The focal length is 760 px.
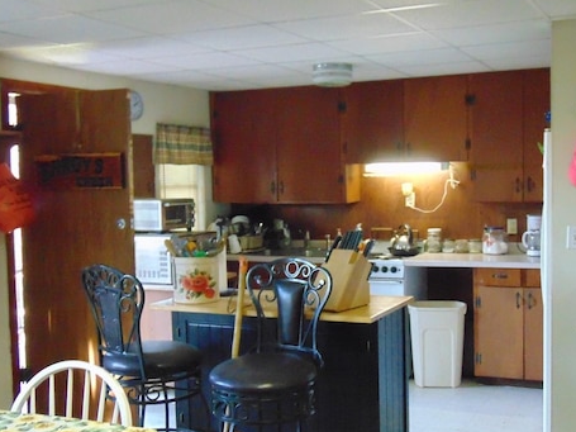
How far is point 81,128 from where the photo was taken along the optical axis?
13.7 ft

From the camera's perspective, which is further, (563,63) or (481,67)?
(481,67)

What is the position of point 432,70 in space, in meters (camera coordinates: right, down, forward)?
(1.00, -1.01, 5.30)

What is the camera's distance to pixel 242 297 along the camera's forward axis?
3.53 metres

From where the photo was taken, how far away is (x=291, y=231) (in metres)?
6.55

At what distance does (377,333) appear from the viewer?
134 inches

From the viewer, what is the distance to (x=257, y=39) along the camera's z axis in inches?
156

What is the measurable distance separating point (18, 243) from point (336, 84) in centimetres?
218

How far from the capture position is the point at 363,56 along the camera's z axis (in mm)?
4573

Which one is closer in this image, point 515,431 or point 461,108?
point 515,431

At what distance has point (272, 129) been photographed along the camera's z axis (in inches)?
242

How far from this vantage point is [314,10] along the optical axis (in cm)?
329

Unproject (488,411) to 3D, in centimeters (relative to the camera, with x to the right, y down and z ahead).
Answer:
(125, 122, 469)

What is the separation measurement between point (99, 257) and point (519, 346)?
2862 mm

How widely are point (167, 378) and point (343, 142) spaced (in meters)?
3.09

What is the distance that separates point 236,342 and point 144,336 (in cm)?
197

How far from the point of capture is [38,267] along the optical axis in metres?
4.38

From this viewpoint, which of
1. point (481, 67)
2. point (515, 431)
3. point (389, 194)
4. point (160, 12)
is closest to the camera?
point (160, 12)

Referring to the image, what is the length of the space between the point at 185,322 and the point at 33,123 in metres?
1.48

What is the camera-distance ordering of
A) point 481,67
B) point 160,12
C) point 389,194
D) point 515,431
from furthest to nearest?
point 389,194, point 481,67, point 515,431, point 160,12

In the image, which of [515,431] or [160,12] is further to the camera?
[515,431]

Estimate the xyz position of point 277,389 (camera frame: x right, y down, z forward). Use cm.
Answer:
(-4, 67, 293)

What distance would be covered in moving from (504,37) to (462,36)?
26 centimetres
